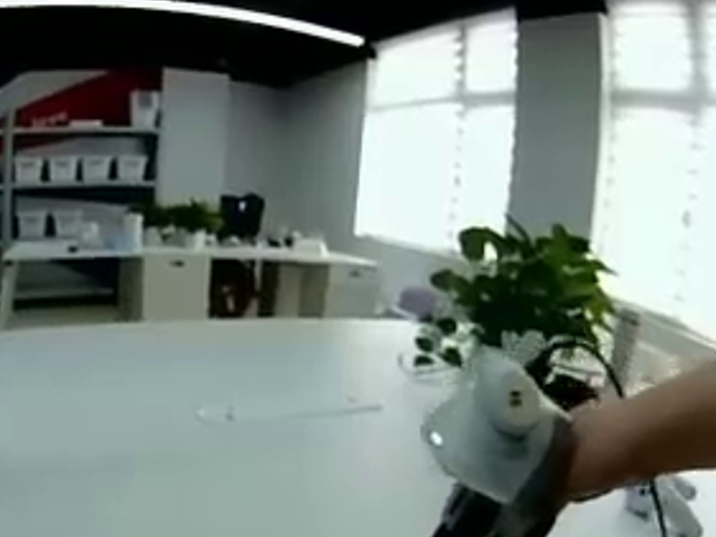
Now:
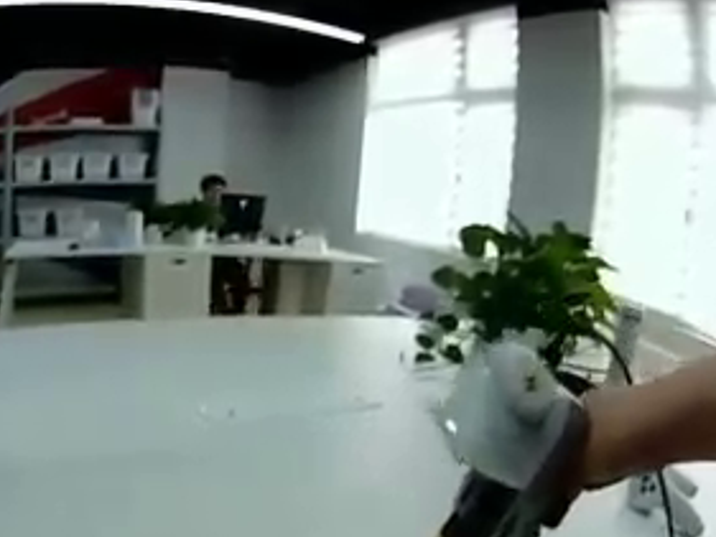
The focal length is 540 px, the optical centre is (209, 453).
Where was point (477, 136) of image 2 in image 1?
[477, 138]
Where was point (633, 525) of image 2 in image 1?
[631, 528]
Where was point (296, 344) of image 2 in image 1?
[294, 347]
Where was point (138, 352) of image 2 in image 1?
[136, 355]
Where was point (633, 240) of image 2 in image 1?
[631, 243]
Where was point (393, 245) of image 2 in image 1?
[392, 248]
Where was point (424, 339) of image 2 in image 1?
[423, 342]
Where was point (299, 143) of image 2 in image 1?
[297, 146]
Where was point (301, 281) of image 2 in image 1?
[300, 283]
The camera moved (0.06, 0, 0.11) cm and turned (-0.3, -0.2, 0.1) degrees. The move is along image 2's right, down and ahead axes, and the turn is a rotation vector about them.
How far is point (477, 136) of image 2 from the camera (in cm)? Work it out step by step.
Match in image 1: (477, 138)
Lens distortion: too large to triangulate
Depth by eye ≈ 281.7 cm
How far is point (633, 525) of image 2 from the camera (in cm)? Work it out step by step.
Match in image 1: (631, 528)
Lens distortion: too large to triangulate
Depth by eye ≈ 52.5 cm
